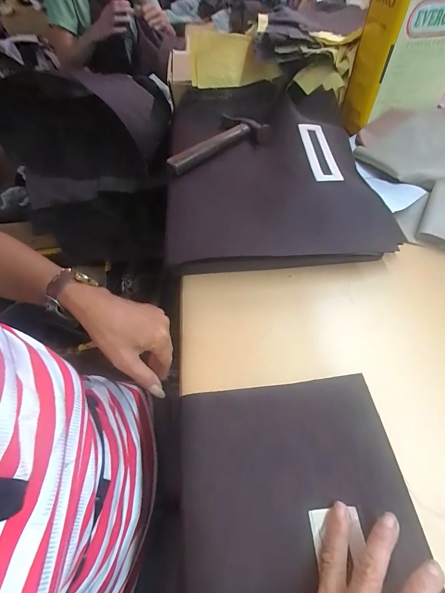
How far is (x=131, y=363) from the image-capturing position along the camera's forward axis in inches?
11.41

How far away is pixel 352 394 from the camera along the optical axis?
0.30 metres

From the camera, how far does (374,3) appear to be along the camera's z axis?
1.437 feet

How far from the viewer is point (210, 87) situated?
59.5 cm

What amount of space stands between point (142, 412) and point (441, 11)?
0.73 m

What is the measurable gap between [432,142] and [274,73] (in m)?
0.33

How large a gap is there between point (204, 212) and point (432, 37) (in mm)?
451

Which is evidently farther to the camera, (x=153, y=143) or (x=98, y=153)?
(x=98, y=153)

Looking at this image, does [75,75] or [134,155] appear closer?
[75,75]

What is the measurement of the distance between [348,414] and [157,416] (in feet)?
0.90

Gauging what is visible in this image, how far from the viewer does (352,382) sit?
30.6cm

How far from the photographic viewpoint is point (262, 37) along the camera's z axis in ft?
1.83

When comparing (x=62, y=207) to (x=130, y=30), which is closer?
(x=62, y=207)

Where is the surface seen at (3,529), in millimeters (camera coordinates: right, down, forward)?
(-118, 125, 160)

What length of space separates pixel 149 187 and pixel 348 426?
0.63m

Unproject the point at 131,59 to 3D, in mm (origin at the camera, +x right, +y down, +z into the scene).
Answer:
(-306, -801, 949)

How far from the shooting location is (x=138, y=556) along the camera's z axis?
32.8 cm

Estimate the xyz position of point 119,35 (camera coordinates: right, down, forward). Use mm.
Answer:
(-326, -828, 885)

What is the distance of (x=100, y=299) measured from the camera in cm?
29.9

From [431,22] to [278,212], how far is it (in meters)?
0.36

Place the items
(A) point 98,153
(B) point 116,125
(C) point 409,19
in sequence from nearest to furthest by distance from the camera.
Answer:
1. (C) point 409,19
2. (B) point 116,125
3. (A) point 98,153

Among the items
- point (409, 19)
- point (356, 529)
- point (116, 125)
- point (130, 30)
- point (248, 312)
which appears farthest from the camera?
point (130, 30)

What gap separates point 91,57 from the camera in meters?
1.01
